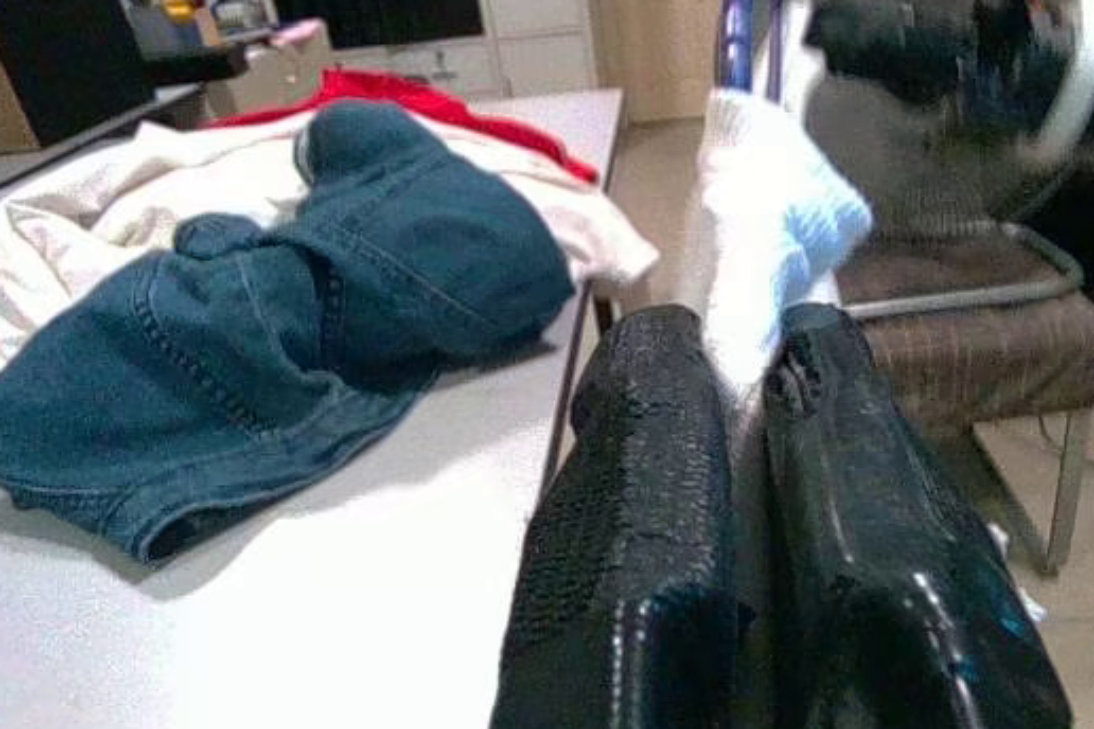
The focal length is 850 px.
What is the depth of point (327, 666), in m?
0.325
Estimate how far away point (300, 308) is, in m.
0.438
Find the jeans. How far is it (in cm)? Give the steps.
Pixel: (270, 327)
Opposite edges: (56, 515), (497, 174)
Size in pixels = √((497 − 56)² + (515 − 174)²) = 557 px
Actual size ≈ 28.2 cm
Distance from the camera = focal length × actual size / size in pixels = 850 × 28.2 / 557 = 43.0 cm
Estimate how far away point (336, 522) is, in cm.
39.4
